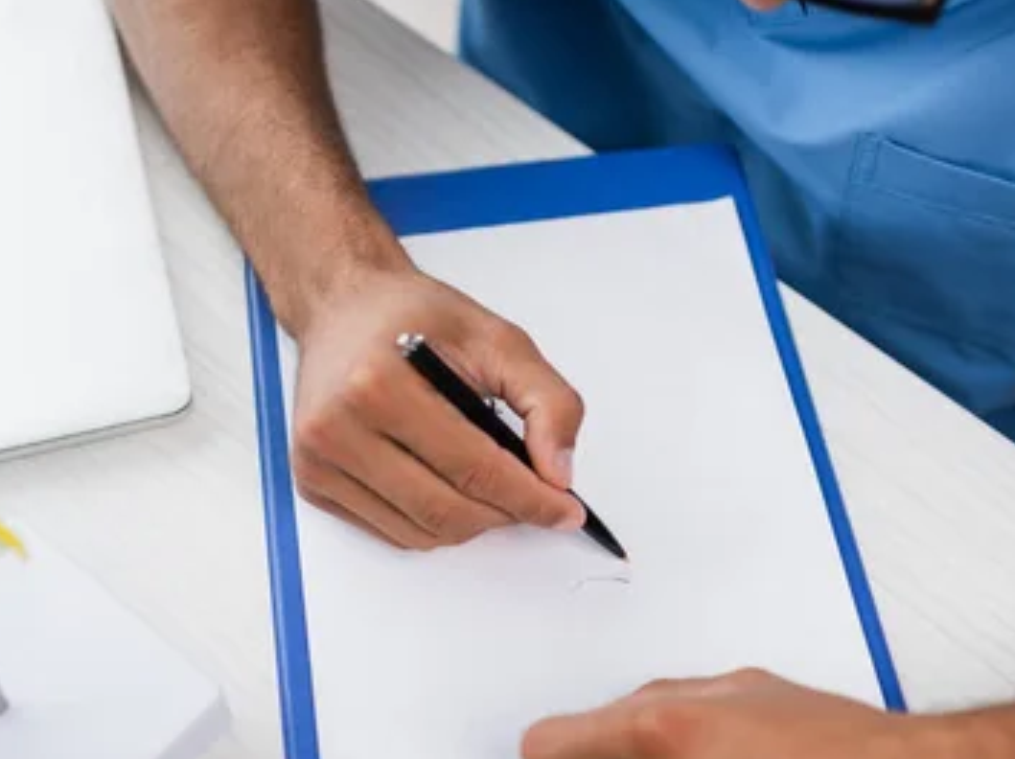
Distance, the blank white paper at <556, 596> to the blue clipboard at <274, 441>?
In the real scene, the blank white paper at <556, 596> and the blue clipboard at <274, 441> are separated by 14 centimeters, point to point.

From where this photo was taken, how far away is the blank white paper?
The z-distance from the camera to the blank white paper is 92 centimeters.

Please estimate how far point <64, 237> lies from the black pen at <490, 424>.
The distance separating point <64, 237> and the black pen at <490, 424> is roughly 21 centimeters.

